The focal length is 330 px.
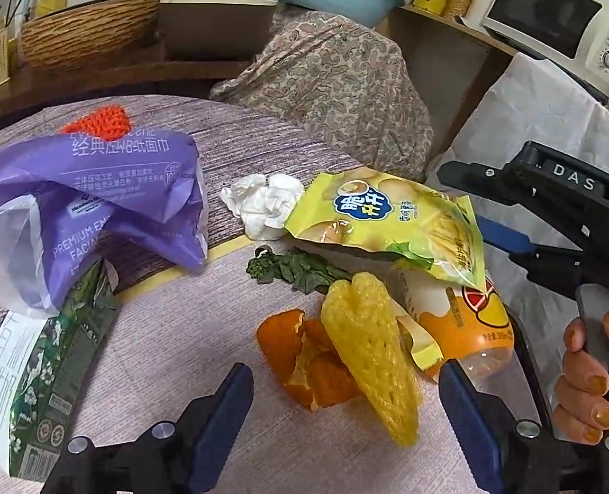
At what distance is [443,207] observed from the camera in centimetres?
20.1

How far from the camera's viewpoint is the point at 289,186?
0.818 feet

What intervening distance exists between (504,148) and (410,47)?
2.484 feet

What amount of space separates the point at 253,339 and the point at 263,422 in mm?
50

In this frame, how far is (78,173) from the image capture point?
4.13 inches

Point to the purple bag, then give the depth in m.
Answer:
(97,201), 0.120 m

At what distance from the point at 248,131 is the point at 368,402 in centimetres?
29.9

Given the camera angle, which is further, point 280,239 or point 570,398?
point 280,239

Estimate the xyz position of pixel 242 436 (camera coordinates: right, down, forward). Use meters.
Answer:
(-0.035, 0.095, 0.144)

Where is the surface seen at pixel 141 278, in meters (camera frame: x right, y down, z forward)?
(-0.109, 0.018, 0.195)

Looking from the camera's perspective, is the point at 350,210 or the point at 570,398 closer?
the point at 570,398

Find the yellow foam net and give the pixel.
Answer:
[372,354]

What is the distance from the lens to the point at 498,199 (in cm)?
15.8

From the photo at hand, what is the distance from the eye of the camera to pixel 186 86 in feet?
1.911

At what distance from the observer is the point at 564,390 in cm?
11.7

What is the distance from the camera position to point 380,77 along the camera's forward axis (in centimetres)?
67.1

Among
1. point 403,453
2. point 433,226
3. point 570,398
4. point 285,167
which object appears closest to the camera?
point 570,398

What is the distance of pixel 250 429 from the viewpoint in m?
0.147

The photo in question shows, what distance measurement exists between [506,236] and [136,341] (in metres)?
0.257
